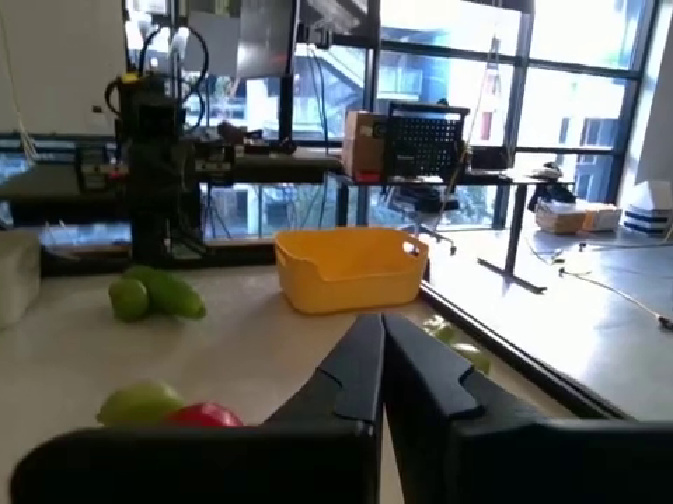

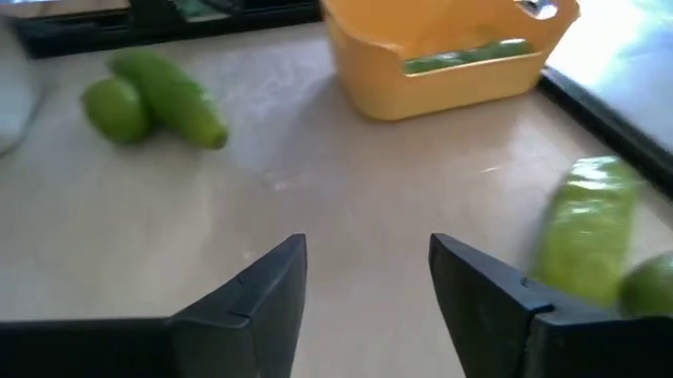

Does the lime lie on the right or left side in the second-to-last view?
Left.

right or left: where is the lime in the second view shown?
Left.

